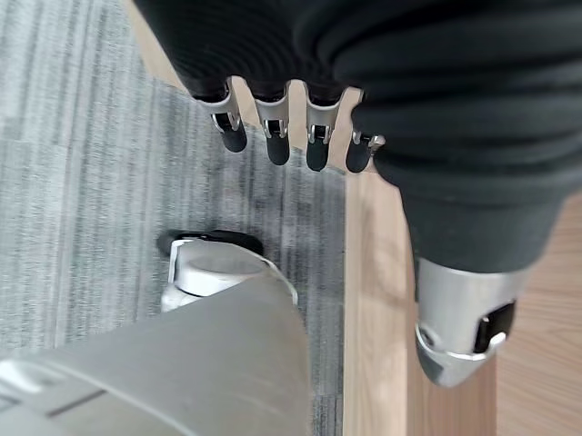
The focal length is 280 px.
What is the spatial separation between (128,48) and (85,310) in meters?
0.47

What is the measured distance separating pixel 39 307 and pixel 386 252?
23.84 inches

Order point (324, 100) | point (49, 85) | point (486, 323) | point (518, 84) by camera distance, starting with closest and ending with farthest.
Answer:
point (518, 84)
point (486, 323)
point (324, 100)
point (49, 85)

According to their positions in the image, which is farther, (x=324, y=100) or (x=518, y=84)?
(x=324, y=100)

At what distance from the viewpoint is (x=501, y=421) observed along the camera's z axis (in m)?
0.58

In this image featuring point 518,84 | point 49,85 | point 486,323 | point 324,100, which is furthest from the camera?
point 49,85

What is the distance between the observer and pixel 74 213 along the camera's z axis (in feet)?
1.56

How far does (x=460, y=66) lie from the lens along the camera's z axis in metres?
0.04

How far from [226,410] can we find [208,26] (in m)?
0.10

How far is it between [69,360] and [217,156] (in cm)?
51.3

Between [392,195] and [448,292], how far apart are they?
535 millimetres

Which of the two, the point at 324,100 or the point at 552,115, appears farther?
the point at 324,100

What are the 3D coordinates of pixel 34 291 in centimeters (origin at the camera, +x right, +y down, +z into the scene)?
(-42.1, 9.2, 45.3)

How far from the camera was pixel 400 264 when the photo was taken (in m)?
0.57

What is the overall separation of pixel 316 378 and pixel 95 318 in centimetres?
41.8

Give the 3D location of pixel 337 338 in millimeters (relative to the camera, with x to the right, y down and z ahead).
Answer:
(84, 221, 600)

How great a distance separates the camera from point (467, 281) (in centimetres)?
6.3

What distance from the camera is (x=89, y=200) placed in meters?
0.48

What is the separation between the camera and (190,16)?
6.2cm

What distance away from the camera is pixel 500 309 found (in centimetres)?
6.5

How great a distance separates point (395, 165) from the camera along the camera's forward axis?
5.9 cm

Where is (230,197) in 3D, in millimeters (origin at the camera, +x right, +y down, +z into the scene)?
(-131, -71, 551)

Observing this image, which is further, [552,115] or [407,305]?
[407,305]
